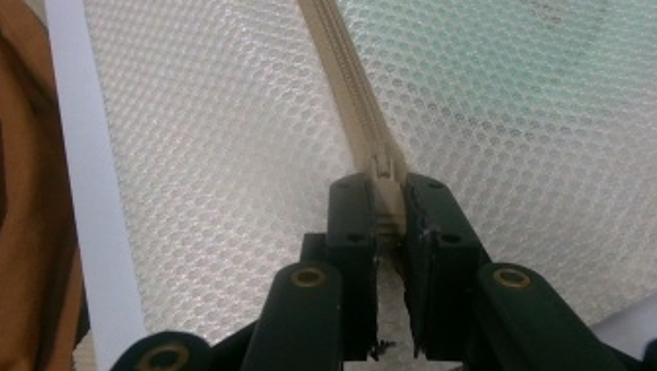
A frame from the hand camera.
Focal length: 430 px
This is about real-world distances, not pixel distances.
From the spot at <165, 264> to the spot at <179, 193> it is 1 inch.
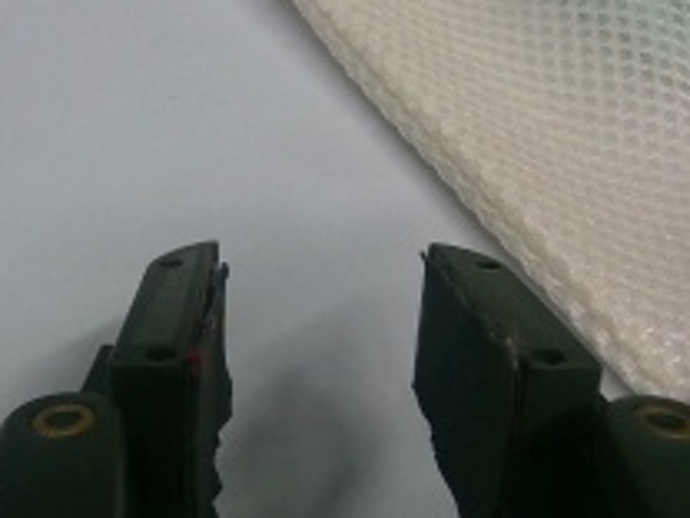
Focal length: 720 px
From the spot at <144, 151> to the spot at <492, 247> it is 3 inches.
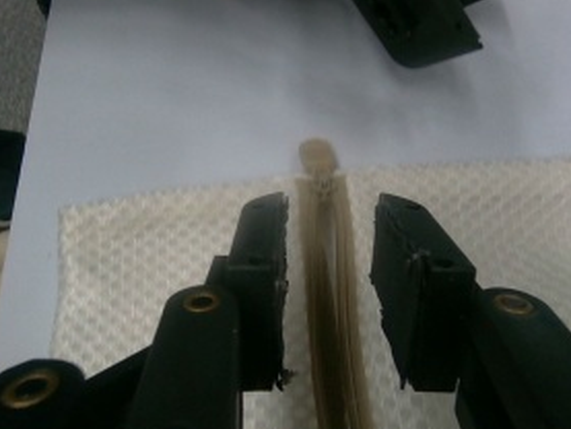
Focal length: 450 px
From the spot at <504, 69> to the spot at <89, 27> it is 6 inches.
